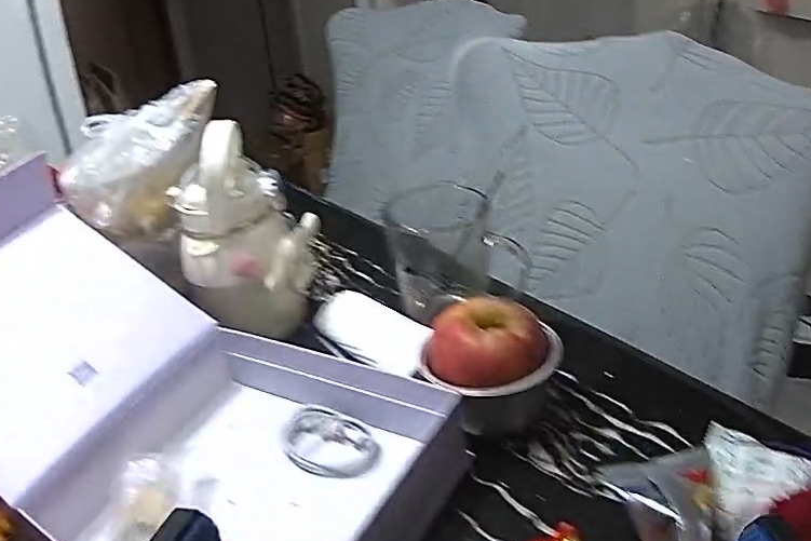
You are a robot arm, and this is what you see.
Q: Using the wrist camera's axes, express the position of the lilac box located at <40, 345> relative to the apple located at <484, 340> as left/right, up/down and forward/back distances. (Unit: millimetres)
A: left by 343; down by 5; forward by 6
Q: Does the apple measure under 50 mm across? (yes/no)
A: no
